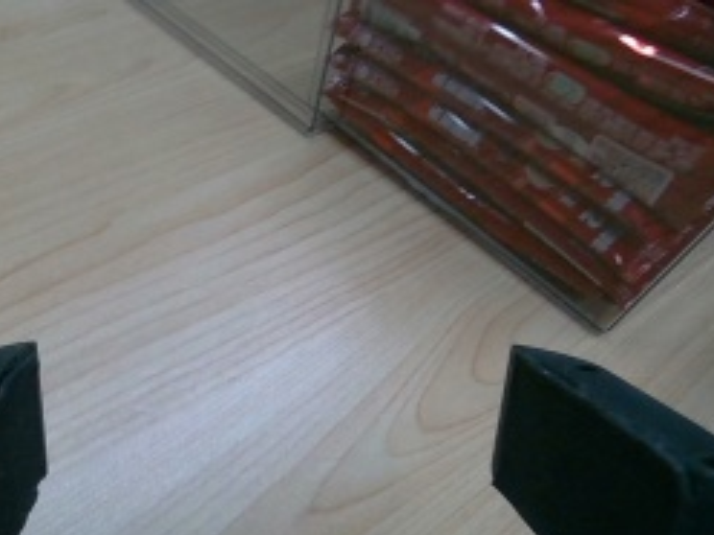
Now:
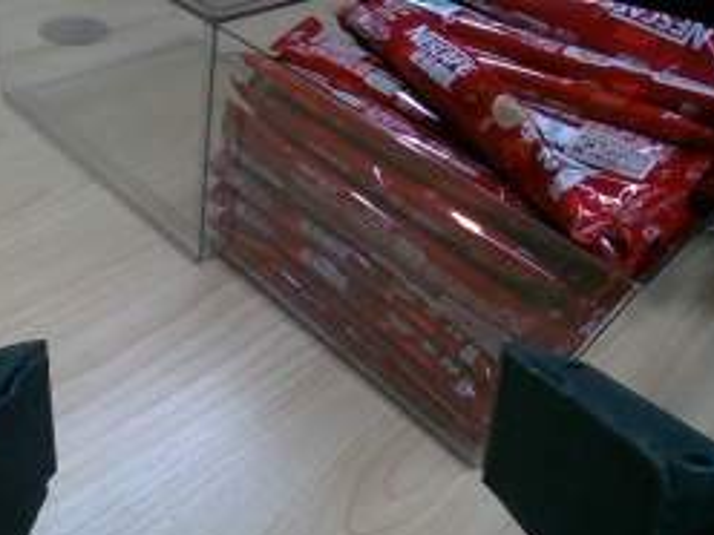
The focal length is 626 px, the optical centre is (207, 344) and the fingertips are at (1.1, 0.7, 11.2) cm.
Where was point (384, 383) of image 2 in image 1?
[506, 251]
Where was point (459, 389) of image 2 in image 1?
[597, 244]
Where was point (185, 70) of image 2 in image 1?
out of view
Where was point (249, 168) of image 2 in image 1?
[380, 22]
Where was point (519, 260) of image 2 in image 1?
[701, 78]
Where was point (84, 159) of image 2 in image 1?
[190, 38]
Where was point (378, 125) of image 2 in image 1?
out of view
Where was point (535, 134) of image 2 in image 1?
out of view
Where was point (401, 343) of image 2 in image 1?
[534, 200]
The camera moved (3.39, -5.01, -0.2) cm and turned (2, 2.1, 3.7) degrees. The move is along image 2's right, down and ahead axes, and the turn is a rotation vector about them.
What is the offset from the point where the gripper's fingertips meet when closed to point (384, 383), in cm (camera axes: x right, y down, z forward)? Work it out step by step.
In image 1: (506, 251)
Lens distortion: small
Corrected for the turn = (506, 251) rotated by (-2, -2.1, -3.7) degrees = (471, 257)
Disparity in y = 257 - 383 = -126 px
Pixels from centre = 257 - 344 = -87 px
Depth = (focal length * move down - pixels from centre * move ahead) / disparity = (626 * (-5.01) - (-87) * (-0.2)) / (-126) = (-3136.26 - 17.4) / (-126) = -3153.66 / (-126) = 25.0 cm
Right of the camera = (x - centre x) * depth / focal length = (384 - 207) * 25.0 / 626 = 7.1 cm
Down from the camera = (y - centre y) * depth / focal length = (383 - 344) * 25.0 / 626 = 1.6 cm
Offset = (right, down, depth) - fingertips = (7.1, 1.6, 25.0) - (1.1, 0.7, 11.2) = (6.0, 0.9, 13.8) cm
Between the fingers? no
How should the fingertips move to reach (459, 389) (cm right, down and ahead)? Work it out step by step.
In image 1: (597, 244)
Lens distortion: small
Corrected for the turn = (597, 244) rotated by (-2, -2.1, -3.7) degrees = (558, 245)
Disparity in y = 245 - 389 = -144 px
Pixels from centre = 245 - 344 = -99 px
Depth = (focal length * move down - pixels from centre * move ahead) / disparity = (626 * (-5.01) - (-99) * (-0.2)) / (-144) = (-3136.26 - 19.8) / (-144) = -3156.06 / (-144) = 21.9 cm
Right of the camera = (x - centre x) * depth / focal length = (459 - 207) * 21.9 / 626 = 8.8 cm
Down from the camera = (y - centre y) * depth / focal length = (389 - 344) * 21.9 / 626 = 1.6 cm
Offset = (right, down, depth) - fingertips = (8.8, 1.6, 21.9) - (1.1, 0.7, 11.2) = (7.7, 0.9, 10.7) cm
Between the fingers? no
